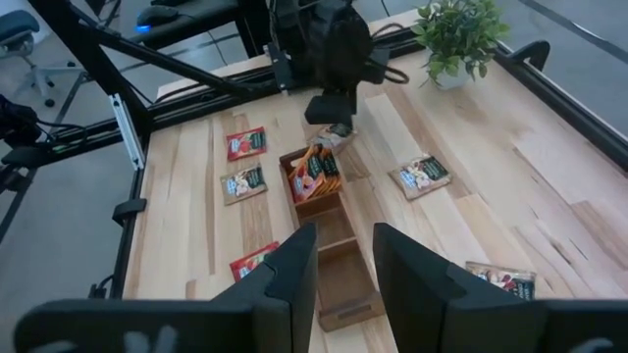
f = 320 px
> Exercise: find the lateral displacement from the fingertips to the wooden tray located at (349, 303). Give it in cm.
Right by 2.6 cm
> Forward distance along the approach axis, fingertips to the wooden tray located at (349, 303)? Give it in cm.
Roughly 16.9 cm
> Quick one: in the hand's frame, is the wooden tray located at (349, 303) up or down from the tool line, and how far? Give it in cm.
Down by 18.3 cm
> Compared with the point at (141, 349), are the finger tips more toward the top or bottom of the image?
Top
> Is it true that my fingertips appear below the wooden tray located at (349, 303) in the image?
No
